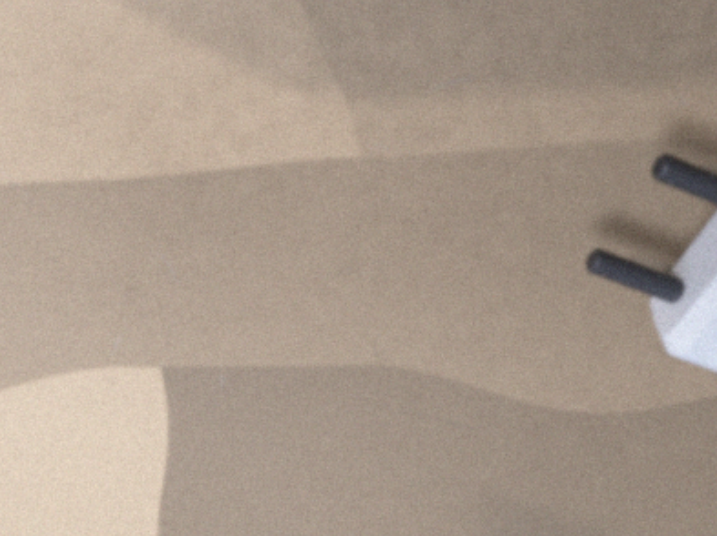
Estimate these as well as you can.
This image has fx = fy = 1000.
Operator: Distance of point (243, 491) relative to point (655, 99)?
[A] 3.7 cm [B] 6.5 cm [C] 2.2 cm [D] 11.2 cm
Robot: D
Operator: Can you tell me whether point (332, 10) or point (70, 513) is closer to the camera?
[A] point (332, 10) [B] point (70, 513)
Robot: A
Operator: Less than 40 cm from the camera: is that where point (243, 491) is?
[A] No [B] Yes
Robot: B
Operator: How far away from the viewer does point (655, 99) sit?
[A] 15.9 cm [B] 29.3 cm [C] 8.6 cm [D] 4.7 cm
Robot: A
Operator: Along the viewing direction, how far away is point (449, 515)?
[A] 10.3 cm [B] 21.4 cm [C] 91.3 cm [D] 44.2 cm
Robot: B
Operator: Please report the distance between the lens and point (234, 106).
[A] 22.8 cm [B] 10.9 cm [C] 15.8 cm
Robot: C
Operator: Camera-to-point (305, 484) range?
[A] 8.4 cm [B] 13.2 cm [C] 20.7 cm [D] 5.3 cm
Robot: C
